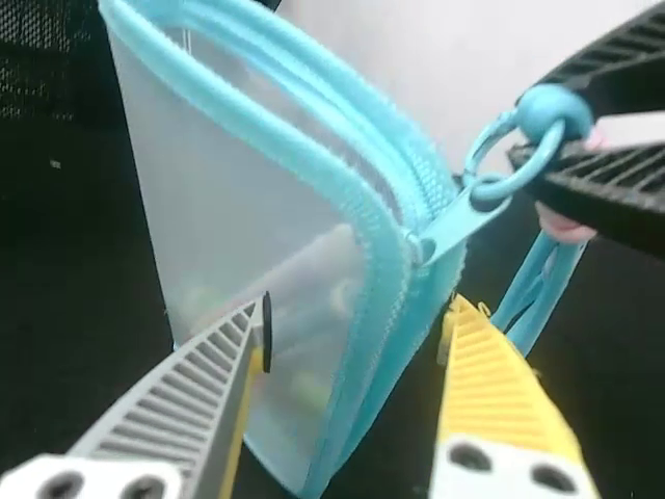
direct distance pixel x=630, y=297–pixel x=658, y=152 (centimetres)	52.7
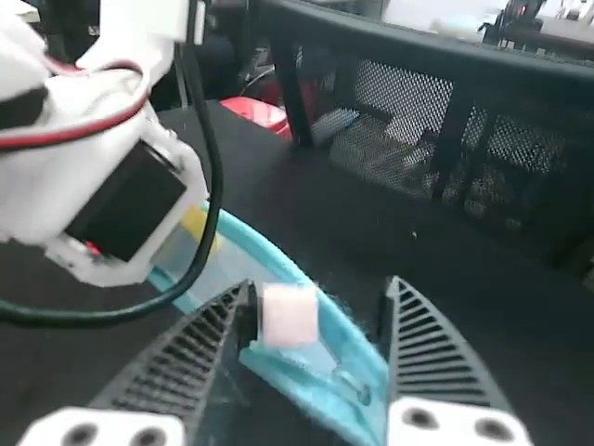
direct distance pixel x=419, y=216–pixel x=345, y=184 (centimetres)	9.5
